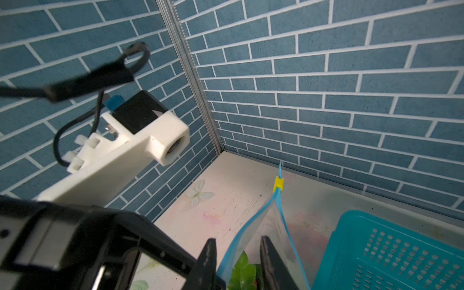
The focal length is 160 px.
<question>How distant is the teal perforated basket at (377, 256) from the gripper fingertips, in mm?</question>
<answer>Estimated at 384 millimetres.</answer>
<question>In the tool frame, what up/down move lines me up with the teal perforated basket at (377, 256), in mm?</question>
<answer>Shift 226 millimetres down.</answer>
